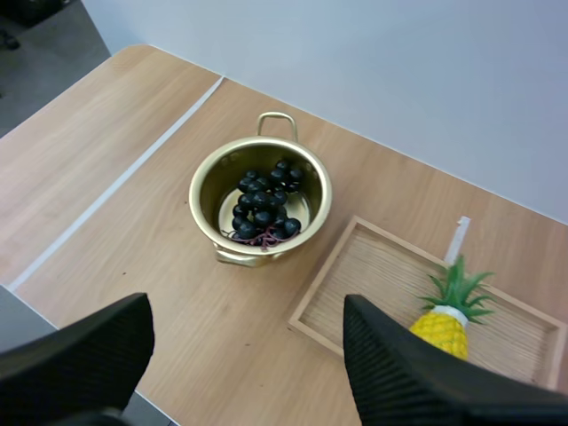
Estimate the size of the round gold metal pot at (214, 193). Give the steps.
Physical span ≈ 16.3 cm
Edges: (202, 231), (315, 157)
Span in pixels = √((315 - 202)² + (231 - 157)²) = 135 px
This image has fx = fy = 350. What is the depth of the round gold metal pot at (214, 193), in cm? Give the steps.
Distance = focal length × physical span / span in pixels = 350 × 16.3 / 135 = 42.3 cm
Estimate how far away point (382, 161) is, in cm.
51.1
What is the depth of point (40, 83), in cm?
165.0
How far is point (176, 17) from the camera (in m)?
0.555
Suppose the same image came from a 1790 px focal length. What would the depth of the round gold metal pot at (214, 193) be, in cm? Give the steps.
Distance = focal length × physical span / span in pixels = 1790 × 16.3 / 135 = 216.1 cm
